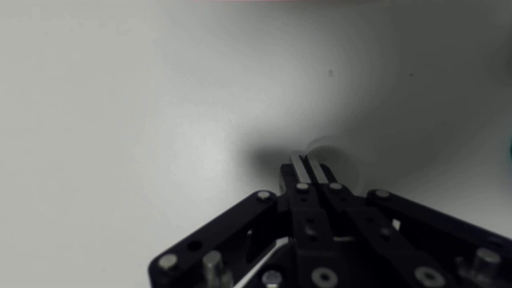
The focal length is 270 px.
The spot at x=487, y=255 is 86 mm above the table.
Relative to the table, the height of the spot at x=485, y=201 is 0 mm.
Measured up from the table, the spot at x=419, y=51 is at 0 mm.
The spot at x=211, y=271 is 95 mm above the table.
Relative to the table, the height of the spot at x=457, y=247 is 77 mm.
